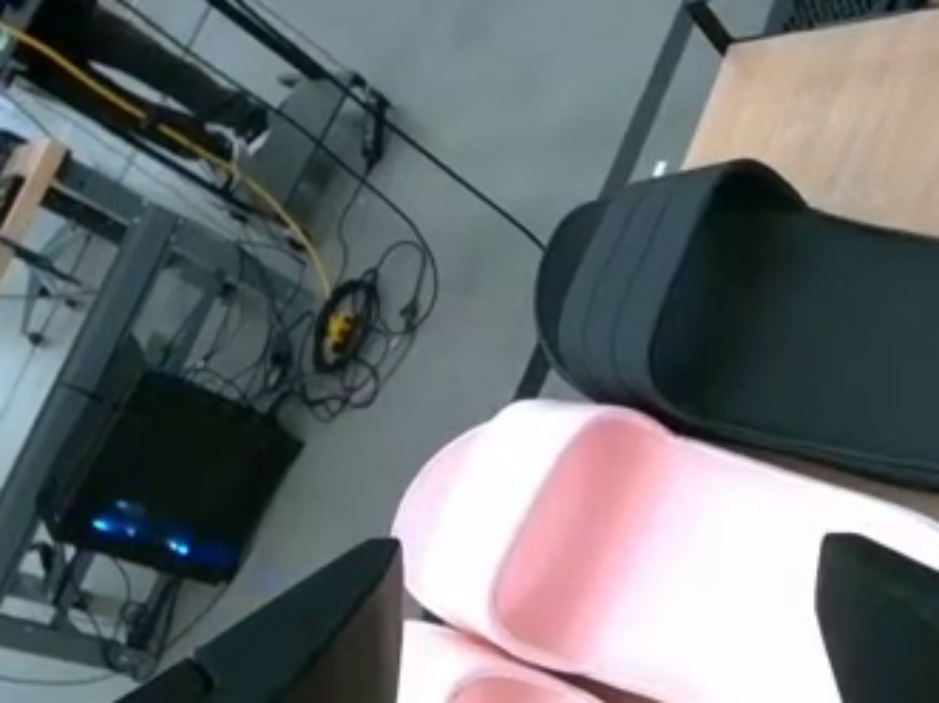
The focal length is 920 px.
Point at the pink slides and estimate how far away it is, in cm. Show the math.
Location: (656, 568)
Opposite edges: (647, 698), (733, 455)
Apparent size = √((733 − 647)² + (698 − 455)²) = 258 px
Real size ≈ 8.4 cm
Distance from the camera = focal length × real size / apparent size = 920 × 8.4 / 258 = 30.0 cm
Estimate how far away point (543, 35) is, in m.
2.448
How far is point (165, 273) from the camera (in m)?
2.642
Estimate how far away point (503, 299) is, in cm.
213.9
